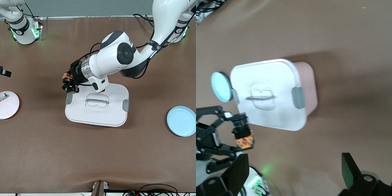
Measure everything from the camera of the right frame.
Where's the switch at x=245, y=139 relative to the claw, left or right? left
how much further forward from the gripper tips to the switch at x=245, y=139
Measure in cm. 17.0
